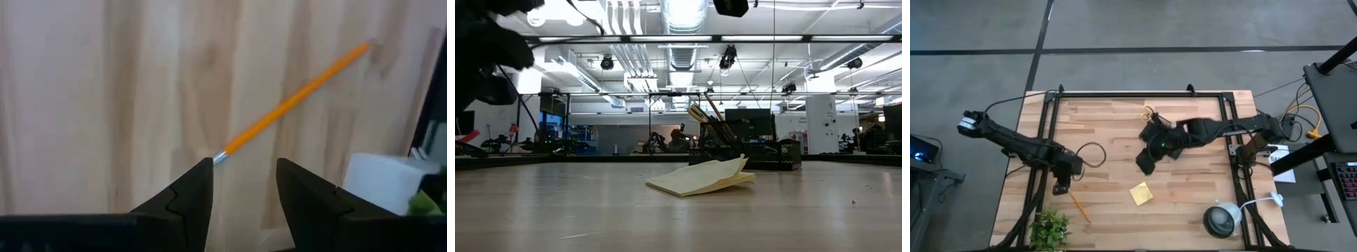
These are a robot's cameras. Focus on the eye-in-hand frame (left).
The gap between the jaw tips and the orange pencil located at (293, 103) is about 10.1cm.
